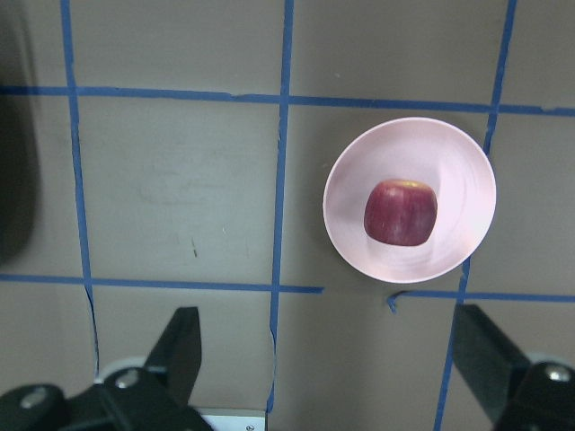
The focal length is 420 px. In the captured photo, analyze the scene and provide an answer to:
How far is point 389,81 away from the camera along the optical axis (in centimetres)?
46.2

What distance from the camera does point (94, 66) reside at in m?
0.46

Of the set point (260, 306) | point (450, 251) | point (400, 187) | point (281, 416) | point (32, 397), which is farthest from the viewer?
point (281, 416)

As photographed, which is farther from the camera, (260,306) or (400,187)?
(260,306)

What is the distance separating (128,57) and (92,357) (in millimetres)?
387

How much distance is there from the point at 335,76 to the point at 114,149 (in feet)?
0.86

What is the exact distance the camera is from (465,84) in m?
0.46

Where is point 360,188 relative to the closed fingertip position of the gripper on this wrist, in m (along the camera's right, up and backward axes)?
(0.065, 0.069, -0.330)

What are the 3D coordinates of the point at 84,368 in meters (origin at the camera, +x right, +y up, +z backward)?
(-0.284, -0.208, -0.564)

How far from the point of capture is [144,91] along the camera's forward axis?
1.520 ft

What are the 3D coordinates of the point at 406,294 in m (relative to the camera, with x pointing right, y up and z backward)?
(0.142, -0.103, -0.535)

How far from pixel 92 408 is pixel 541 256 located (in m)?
0.55

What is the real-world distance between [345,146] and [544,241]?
27.4cm

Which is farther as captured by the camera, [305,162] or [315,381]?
[315,381]

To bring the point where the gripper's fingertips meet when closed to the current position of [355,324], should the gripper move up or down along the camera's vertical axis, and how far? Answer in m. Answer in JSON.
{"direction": "down", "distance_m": 0.105}

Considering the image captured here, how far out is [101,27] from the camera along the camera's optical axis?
44.5 cm

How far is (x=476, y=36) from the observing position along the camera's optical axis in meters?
0.45

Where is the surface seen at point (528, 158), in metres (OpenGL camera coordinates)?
(0.271, 0.064, -0.487)

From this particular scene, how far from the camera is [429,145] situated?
471 millimetres

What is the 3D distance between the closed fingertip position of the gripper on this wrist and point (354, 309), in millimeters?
396

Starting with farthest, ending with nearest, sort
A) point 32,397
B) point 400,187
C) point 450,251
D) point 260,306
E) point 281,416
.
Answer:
point 281,416
point 260,306
point 450,251
point 400,187
point 32,397

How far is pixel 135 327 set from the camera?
1.791ft

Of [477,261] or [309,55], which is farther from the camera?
[477,261]

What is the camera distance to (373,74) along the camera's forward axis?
46.0cm

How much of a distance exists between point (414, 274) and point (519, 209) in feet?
0.49

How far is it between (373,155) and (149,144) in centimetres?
25.5

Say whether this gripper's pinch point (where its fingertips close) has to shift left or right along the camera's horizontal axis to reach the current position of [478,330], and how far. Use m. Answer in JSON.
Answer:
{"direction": "right", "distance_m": 0.043}
